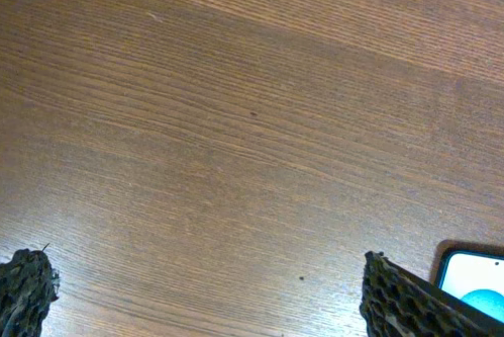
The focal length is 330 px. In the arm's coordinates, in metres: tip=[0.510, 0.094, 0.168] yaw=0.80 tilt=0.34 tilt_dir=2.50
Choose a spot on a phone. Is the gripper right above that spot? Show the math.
Phone: at (490, 280)
Spot straight below the gripper: (222, 170)
Error right in the picture: about 0.222 m
Error up in the picture: about -0.086 m
Picture right, in the arm's axes = (cos(yaw), sin(yaw)) = (cos(0.80), sin(0.80)) = (0.697, 0.717)
Picture up, in the arm's axes = (-sin(yaw), cos(yaw)) = (-0.717, 0.697)
Move = error right * picture right + error up * picture up = 0.222 * (0.697, 0.717) + (-0.086) * (-0.717, 0.697) = (0.216, 0.099) m
New position = tip + move = (0.510, 0.094) + (0.216, 0.099) = (0.726, 0.193) m
Distance to move = sqrt(0.216^2 + 0.099^2) = 0.238 m
Lined up (within 0.02 m)? 0.238 >= 0.02, so no
